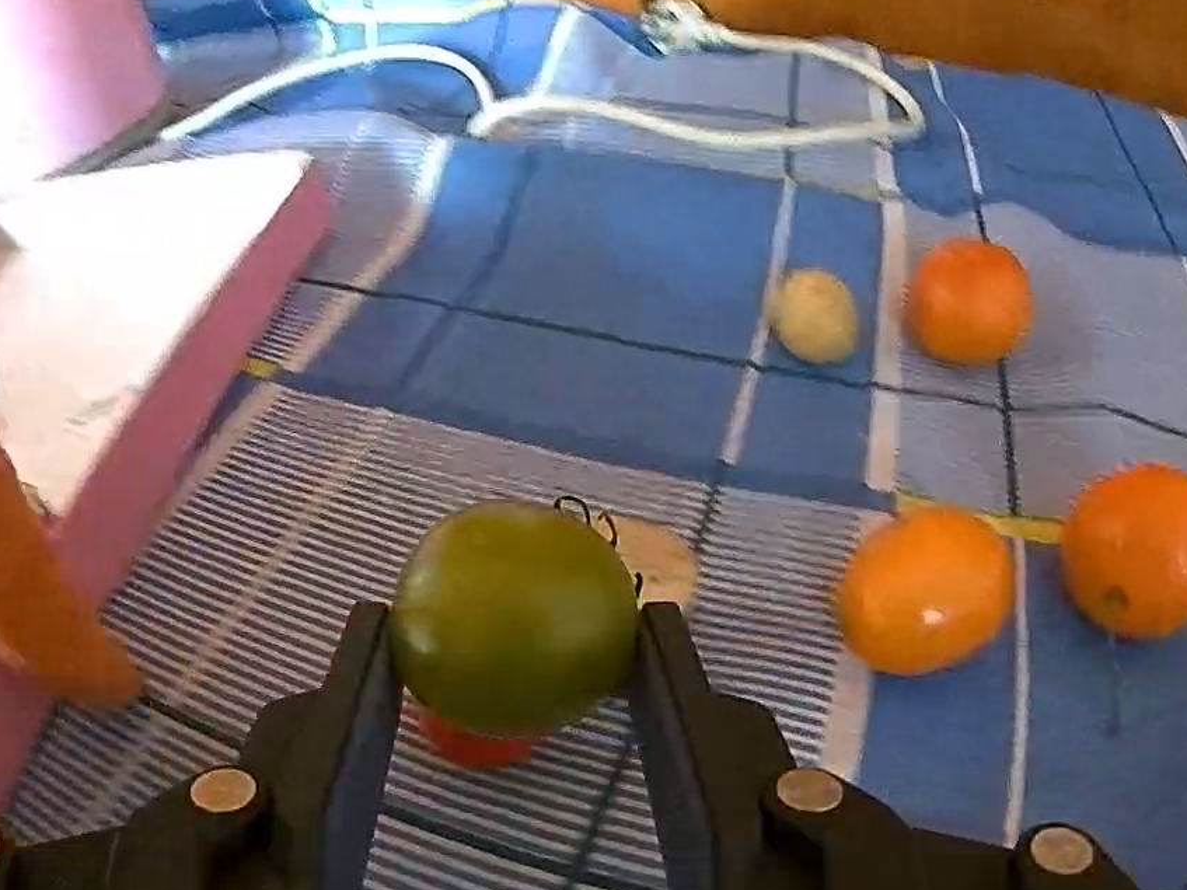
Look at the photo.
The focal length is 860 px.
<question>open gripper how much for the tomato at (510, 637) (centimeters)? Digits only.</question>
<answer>3.4</answer>
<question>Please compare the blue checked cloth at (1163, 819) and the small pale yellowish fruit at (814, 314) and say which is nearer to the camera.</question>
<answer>blue checked cloth</answer>
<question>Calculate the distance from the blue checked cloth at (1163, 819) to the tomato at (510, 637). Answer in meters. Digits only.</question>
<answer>0.145</answer>
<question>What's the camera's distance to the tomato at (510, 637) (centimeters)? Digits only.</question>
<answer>10.6</answer>
